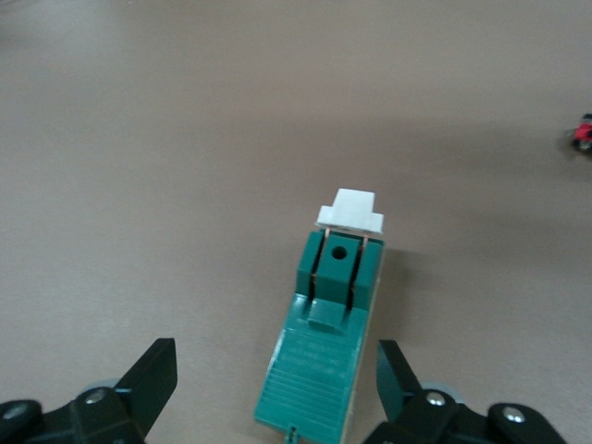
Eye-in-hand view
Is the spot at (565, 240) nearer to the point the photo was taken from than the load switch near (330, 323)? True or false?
False
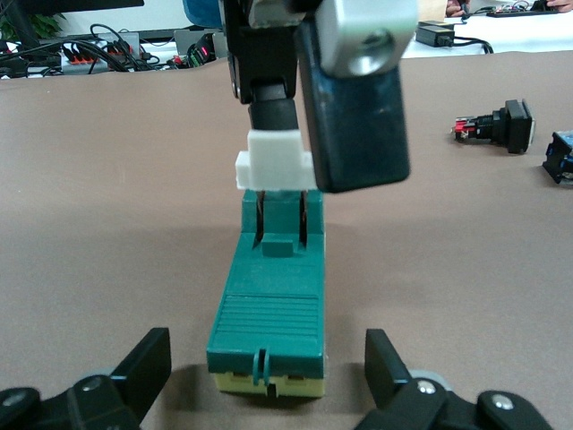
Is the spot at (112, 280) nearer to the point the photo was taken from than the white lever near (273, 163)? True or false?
False
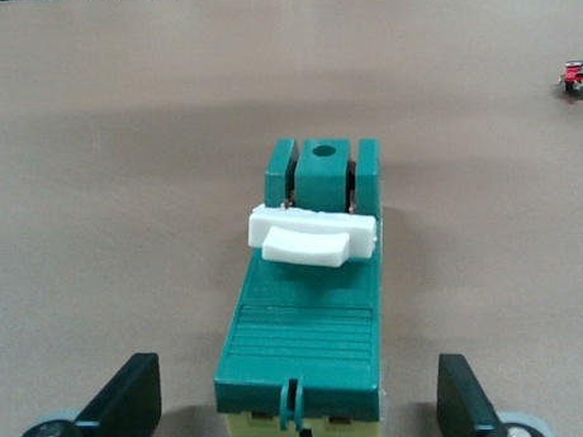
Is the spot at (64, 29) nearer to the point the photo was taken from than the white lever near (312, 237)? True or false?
False
